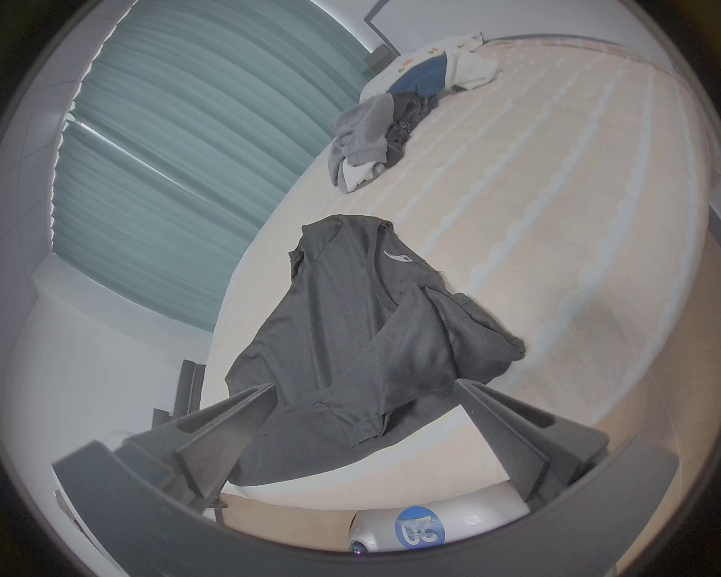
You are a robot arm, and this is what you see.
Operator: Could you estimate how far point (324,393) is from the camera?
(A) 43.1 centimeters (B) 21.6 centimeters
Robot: B
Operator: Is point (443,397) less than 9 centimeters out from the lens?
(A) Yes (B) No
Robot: B
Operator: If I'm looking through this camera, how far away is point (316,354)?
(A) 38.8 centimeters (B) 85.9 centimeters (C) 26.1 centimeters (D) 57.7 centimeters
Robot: C
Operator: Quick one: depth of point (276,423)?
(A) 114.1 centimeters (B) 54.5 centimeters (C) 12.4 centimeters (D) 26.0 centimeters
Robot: D
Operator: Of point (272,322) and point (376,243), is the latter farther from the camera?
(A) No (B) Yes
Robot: A
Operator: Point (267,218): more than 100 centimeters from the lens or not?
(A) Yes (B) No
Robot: A
